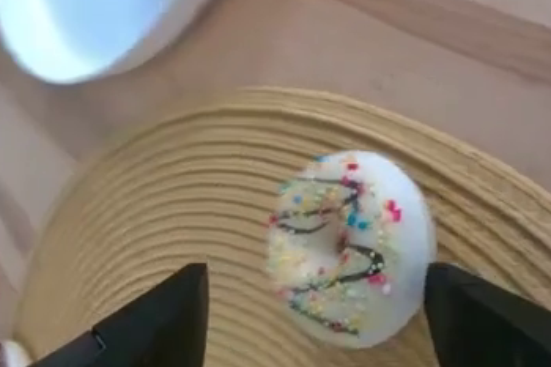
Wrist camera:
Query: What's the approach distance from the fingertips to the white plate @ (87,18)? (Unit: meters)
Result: Approx. 0.15 meters.
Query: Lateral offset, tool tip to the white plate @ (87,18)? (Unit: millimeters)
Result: Something like 99 millimeters to the left.
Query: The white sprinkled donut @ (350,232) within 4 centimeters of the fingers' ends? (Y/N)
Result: Y
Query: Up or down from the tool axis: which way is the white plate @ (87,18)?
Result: You'd move up.
